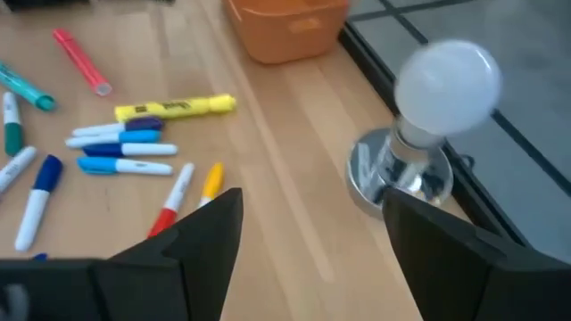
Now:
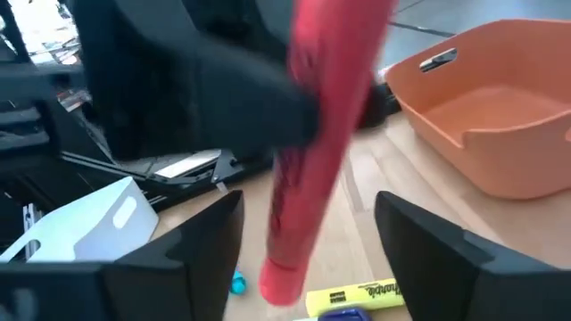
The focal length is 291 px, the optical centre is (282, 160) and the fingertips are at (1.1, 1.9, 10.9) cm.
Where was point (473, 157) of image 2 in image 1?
[245, 29]
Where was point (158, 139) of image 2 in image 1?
out of view
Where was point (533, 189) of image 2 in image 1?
[273, 58]
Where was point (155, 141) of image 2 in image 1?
out of view
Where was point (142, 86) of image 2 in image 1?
out of view
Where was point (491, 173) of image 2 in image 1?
[254, 43]
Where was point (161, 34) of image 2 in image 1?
out of view
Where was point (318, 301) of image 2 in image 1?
[125, 112]
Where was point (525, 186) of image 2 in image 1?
[269, 55]
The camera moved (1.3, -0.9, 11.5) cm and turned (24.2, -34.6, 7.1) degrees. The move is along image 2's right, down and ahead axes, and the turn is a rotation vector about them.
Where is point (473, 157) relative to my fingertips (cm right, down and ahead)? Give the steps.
Same point in image 1: (245, 29)
Lens distortion: small
Without the rotation = (245, 29) rotated by (-24.2, 34.6, -7.1) degrees = (420, 151)
Disparity in x = 420 - 473 = -53 px
Pixels from centre = 420 - 282 = 138 px
Depth = (focal length × move right - pixels from centre × move ahead) / disparity = (291 × 1.3 - 138 × 11.5) / (-53) = (378.3 - 1587) / (-53) = -1208.7 / (-53) = 22.8 cm
Right of the camera = (x - centre x) × depth / focal length = (473 - 282) × 22.8 / 291 = 15.0 cm
Down from the camera = (y - centre y) × depth / focal length = (157 - 160) × 22.8 / 291 = -0.2 cm
Offset = (right, down, depth) - fingertips = (15.0, -0.2, 22.8) - (1.1, 1.9, 10.9) = (13.9, -2.1, 11.9) cm
Between the fingers? no
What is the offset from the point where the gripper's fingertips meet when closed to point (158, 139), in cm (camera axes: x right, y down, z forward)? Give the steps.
Same point in image 1: out of view, so can't triangulate
Estimated depth ≈ 10.6 cm
Right of the camera = (x - centre x) × depth / focal length = (158 - 282) × 10.6 / 291 = -4.5 cm
Down from the camera = (y - centre y) × depth / focal length = (139 - 160) × 10.6 / 291 = -0.8 cm
Offset = (right, down, depth) - fingertips = (-4.5, -0.8, 10.6) - (1.1, 1.9, 10.9) = (-5.6, -2.7, -0.3) cm
Between the fingers? no
